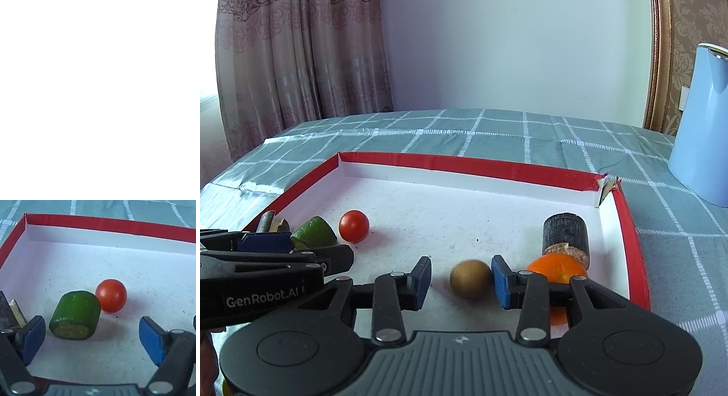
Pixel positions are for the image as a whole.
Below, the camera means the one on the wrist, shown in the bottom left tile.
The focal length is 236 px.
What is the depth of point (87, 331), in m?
0.157
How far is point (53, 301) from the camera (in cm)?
19.9
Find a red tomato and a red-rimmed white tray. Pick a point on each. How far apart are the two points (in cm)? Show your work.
Red tomato: pixel (111, 295), depth ≈ 18.6 cm
Red-rimmed white tray: pixel (86, 223), depth ≈ 26.4 cm
Gap across the image ≈ 7.4 cm
Depth gap = 26.4 - 18.6 = 7.8 cm
Total distance = sqrt(gap across the image^2 + depth gap^2) = sqrt(7.4^2 + 7.8^2) = 10.8 cm
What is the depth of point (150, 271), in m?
0.244
